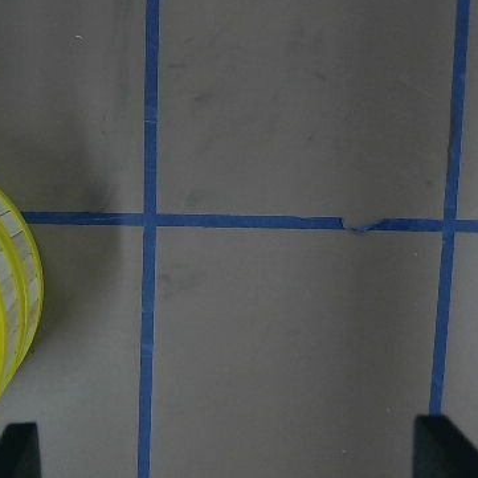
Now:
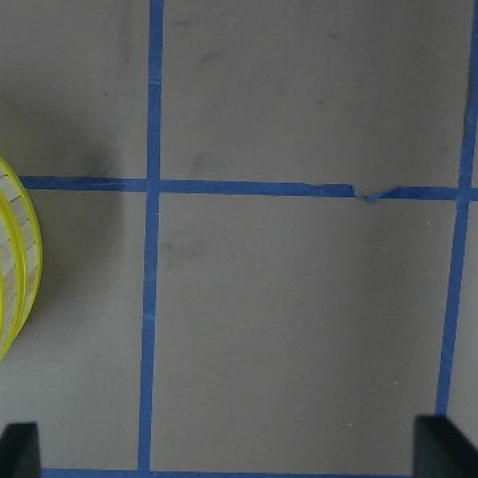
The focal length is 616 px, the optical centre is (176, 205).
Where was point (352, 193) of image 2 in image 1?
[342, 226]
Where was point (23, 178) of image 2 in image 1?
[25, 213]
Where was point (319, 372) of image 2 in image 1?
[313, 400]
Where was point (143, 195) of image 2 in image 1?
[141, 229]
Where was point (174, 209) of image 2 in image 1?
[170, 242]
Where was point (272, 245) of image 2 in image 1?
[265, 276]
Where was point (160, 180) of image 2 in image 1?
[157, 215]
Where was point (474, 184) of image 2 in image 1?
[459, 216]
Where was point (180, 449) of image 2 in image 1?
[179, 477]
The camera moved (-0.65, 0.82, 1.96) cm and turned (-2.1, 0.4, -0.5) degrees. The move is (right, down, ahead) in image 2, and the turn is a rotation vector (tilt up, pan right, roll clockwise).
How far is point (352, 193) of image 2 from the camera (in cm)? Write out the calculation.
Match in image 1: (342, 226)
Lens distortion: small
Corrected for the turn = (342, 226) rotated by (2.1, -0.4, 0.5) degrees = (337, 205)
Parallax in x = 337 - 352 = -15 px
Pixels from centre = 337 - 176 = 161 px
Depth = (focal length * move right - pixels from centre * move ahead) / parallax = (616 * (-0.65) - 161 * 1.96) / (-15) = (-400.4 - 315.56) / (-15) = -715.96 / (-15) = 47.7 cm
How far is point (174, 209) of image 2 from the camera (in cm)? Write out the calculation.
Match in image 1: (170, 242)
Lens distortion: small
Corrected for the turn = (170, 242) rotated by (2.1, -0.4, 0.5) degrees = (165, 219)
Parallax in y = 219 - 209 = 10 px
Pixels from centre = 219 - 205 = 14 px
Depth = (focal length * move down - pixels from centre * move ahead) / parallax = (616 * 0.82 - 14 * 1.96) / 10 = (505.12 - 27.44) / 10 = 477.68 / 10 = 47.8 cm
